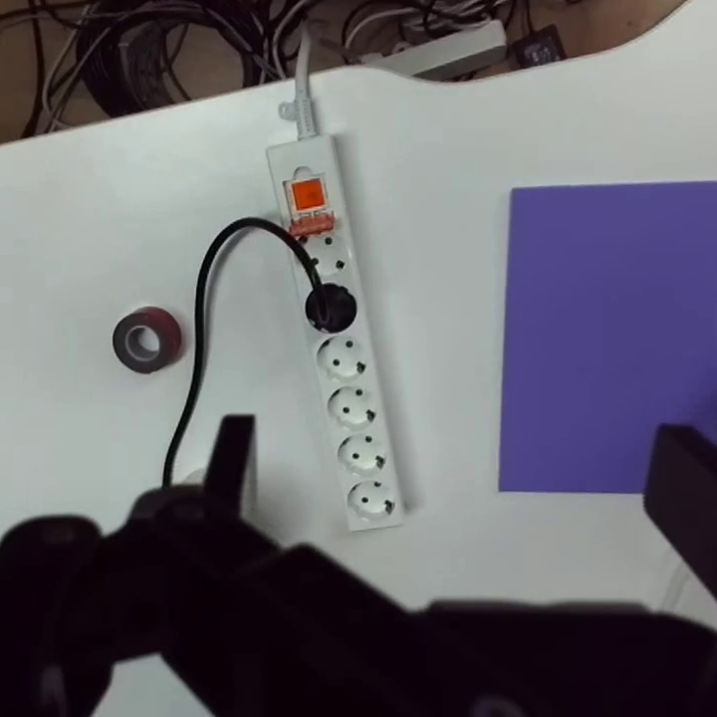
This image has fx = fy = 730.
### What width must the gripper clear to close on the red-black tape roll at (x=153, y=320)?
Approximately 0.056m.

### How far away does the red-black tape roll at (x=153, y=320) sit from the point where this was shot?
About 0.593m.

